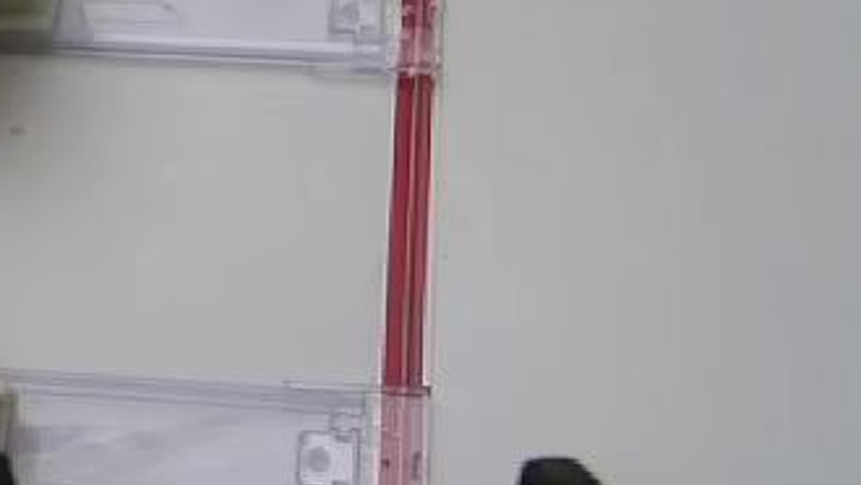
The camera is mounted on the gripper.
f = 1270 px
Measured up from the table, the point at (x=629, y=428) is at 0.0 cm.
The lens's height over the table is 31.4 cm.
